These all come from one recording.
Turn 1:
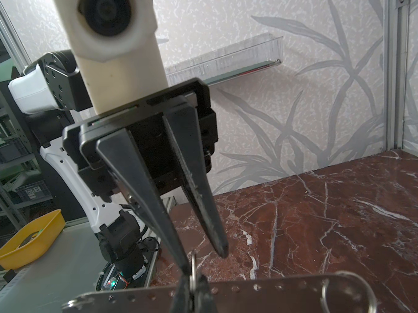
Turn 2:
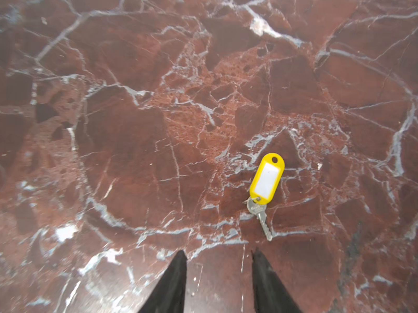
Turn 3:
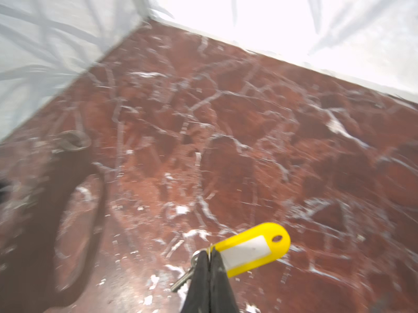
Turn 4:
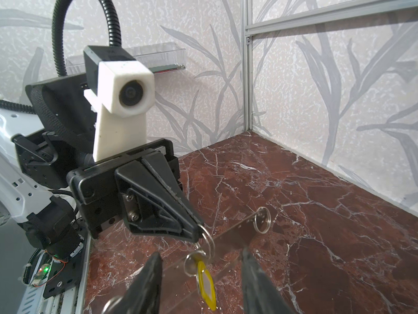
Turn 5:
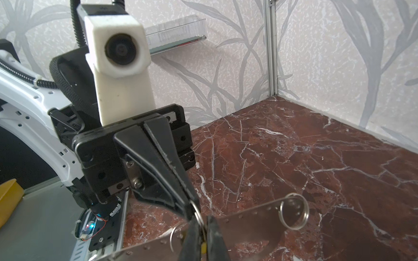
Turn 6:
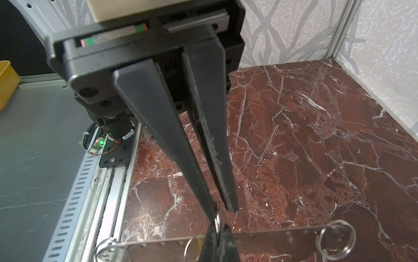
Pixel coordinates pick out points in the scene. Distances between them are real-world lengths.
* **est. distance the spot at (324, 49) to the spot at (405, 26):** 10.8 in
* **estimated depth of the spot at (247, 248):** 4.2 in
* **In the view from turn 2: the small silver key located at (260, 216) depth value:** 6.3 in
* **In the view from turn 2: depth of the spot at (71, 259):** 6.7 in
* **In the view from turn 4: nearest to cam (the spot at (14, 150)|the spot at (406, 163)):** The spot at (14, 150)
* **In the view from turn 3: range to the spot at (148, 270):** 10.5 in
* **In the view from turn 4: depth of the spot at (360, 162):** 20.6 in
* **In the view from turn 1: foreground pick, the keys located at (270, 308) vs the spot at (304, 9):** The keys located at (270, 308)
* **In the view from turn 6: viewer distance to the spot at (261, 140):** 18.9 in
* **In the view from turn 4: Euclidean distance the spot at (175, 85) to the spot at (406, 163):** 28.0 in
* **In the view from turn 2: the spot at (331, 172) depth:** 6.4 in
